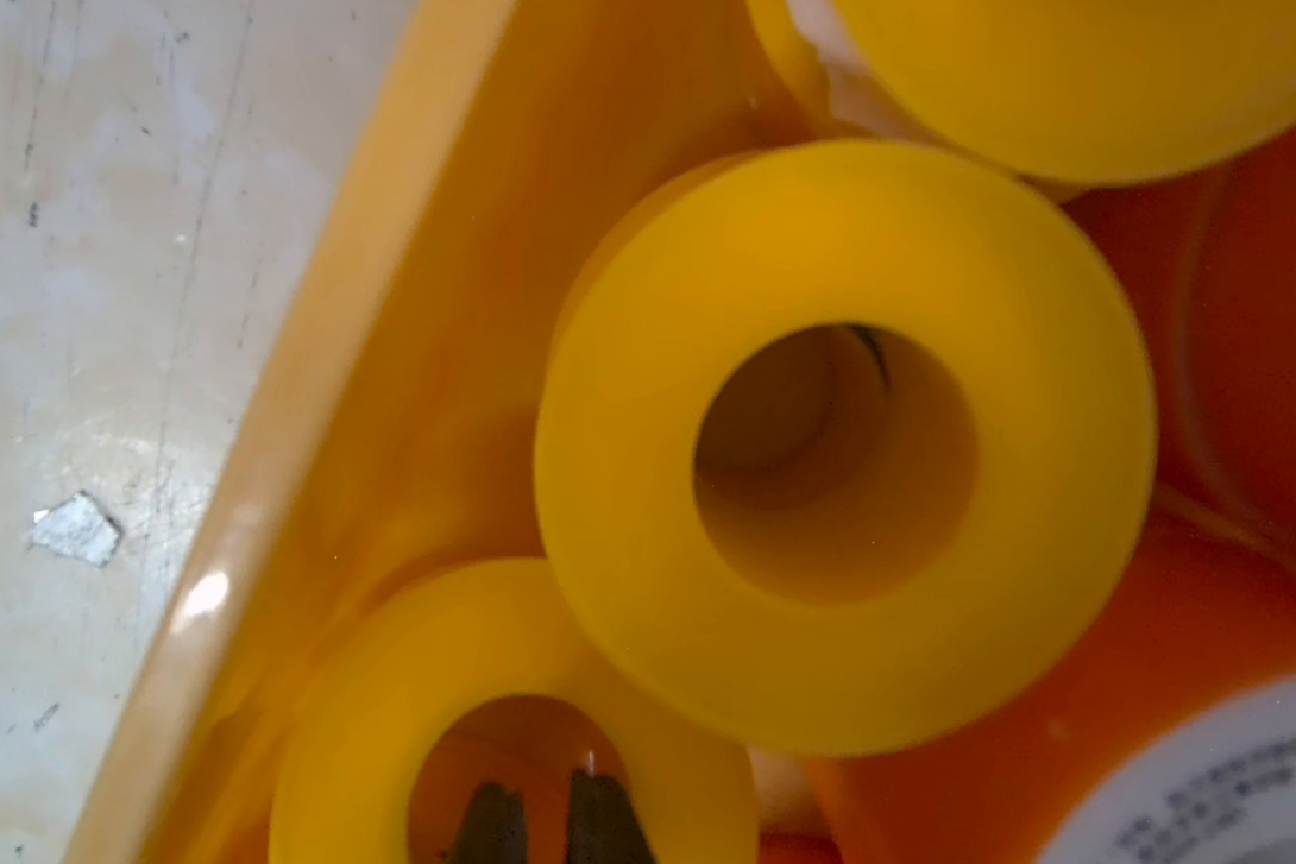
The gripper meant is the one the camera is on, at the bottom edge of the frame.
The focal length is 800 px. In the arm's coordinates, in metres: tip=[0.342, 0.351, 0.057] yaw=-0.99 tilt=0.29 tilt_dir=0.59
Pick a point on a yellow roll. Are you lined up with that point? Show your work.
Yellow roll: at (345, 834)
Spot straight below the gripper: (552, 645)
Gap right in the picture ~ -0.024 m
Gap up in the picture ~ 0.002 m
Picture right, in the arm's axes = (cos(yaw), sin(yaw)) = (cos(-0.99), sin(-0.99)) = (0.549, -0.836)
Picture up, in the arm's axes = (-sin(yaw), cos(yaw)) = (0.836, 0.549)
Move = gap right * picture right + gap up * picture up = -0.024 * (0.549, -0.836) + 0.002 * (0.836, 0.549) = (-0.012, 0.021) m
Target = tip + move = (0.342, 0.351) + (-0.012, 0.021) = (0.330, 0.372) m
Length of the move = sqrt((-0.012)**2 + 0.021**2) = 0.024 m
Lined up (within 0.02 m)? 0.024 >= 0.02, so no
